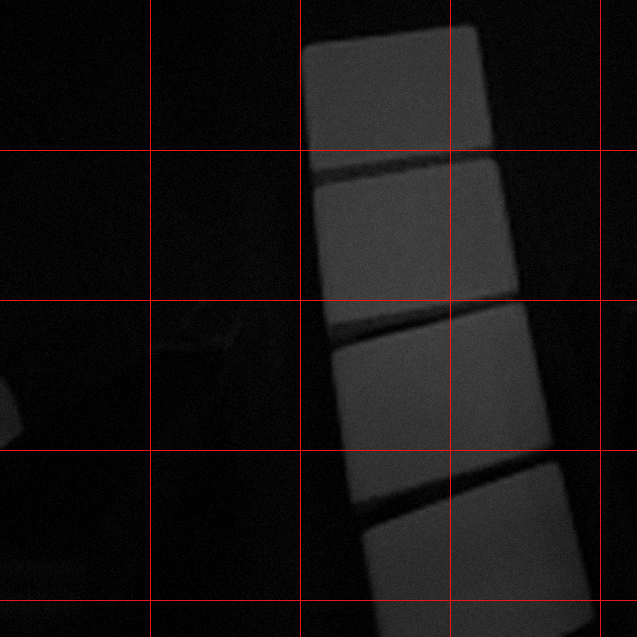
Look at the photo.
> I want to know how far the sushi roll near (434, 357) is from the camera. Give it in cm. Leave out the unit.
12.7
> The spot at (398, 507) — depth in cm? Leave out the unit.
12.4
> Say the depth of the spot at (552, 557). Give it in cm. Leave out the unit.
12.0
